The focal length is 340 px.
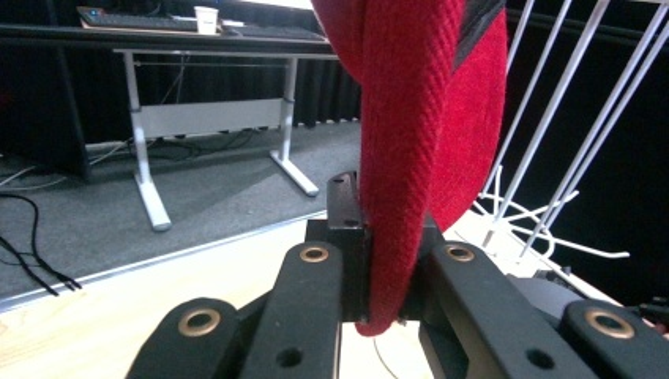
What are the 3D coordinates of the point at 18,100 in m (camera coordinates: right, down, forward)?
(-1.219, -0.346, 1.311)

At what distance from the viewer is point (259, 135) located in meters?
2.35

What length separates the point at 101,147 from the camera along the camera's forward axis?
1833 millimetres

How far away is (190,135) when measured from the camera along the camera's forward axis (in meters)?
2.15

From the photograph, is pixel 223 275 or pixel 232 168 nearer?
pixel 223 275

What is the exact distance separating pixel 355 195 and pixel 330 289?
0.129 feet

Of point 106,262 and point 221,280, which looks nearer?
point 221,280

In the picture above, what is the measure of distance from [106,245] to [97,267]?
0.12m

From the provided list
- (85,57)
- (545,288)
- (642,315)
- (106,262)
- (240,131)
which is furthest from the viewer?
(240,131)

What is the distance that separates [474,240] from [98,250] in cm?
131.2

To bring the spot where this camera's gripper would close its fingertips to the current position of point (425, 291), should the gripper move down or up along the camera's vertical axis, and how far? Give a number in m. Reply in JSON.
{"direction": "down", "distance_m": 0.017}

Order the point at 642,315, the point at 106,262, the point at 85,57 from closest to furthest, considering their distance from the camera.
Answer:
the point at 642,315, the point at 106,262, the point at 85,57

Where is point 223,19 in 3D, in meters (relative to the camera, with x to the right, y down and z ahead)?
(-0.549, -0.839, 1.678)

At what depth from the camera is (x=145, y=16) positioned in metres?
1.25

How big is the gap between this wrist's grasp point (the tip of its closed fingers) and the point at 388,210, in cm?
3.9

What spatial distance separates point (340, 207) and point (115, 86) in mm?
2097

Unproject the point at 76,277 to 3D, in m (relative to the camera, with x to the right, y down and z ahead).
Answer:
(-0.878, 0.296, 1.154)

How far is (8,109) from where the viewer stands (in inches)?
53.30

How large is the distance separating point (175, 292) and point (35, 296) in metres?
0.99

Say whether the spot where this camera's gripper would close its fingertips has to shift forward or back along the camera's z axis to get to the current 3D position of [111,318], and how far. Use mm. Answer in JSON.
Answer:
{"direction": "forward", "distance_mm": 286}

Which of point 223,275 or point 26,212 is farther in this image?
point 26,212

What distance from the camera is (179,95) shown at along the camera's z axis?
176.5cm

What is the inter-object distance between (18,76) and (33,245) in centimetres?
62.2

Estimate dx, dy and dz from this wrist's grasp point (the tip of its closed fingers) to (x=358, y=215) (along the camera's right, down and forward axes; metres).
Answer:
(-0.003, -0.001, -0.027)

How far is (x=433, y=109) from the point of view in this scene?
0.208 ft

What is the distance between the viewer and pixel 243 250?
1.741ft

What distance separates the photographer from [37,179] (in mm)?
1566
